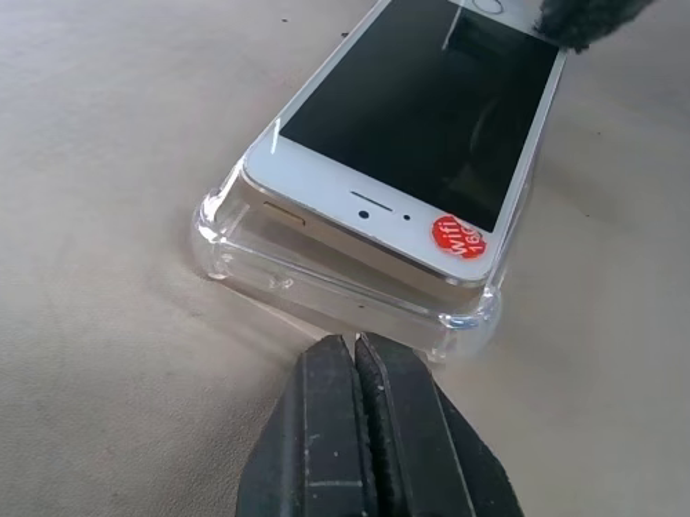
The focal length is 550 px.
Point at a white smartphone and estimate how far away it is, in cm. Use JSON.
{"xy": [399, 157], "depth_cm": 12.3}
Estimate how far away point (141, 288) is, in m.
0.108
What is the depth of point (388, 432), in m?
0.066
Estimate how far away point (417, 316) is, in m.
0.110
